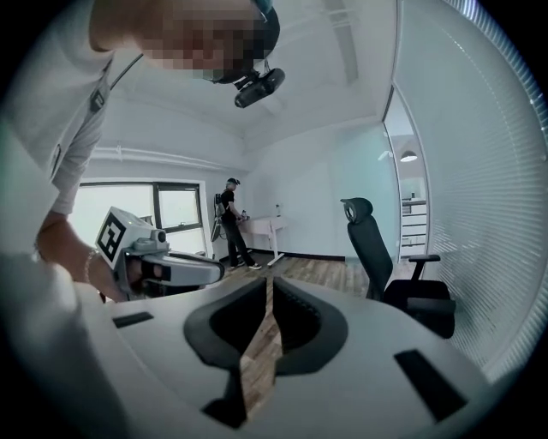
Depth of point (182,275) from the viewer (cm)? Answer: 13.3 centimeters
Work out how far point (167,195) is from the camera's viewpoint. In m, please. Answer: 2.119 meters
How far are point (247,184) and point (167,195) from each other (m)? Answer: 1.835 meters
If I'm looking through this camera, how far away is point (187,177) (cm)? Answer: 222.4 centimeters
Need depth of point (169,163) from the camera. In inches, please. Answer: 71.7 inches
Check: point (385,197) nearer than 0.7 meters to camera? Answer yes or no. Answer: no
